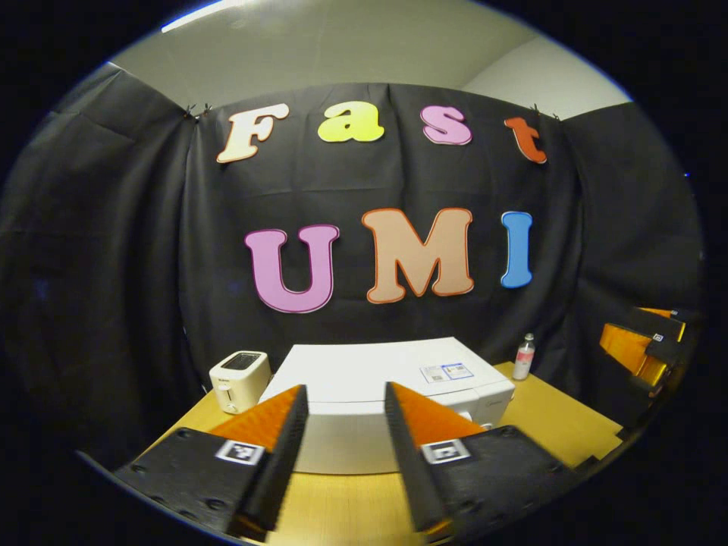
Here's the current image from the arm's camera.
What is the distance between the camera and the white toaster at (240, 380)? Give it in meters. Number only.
0.462
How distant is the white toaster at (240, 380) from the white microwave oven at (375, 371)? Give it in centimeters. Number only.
33.8
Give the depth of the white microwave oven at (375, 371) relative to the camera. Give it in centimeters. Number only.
36.7
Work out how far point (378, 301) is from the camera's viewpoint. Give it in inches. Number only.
27.0
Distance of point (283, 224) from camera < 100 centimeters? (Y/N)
Y.
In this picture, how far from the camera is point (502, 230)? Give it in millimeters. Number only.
702
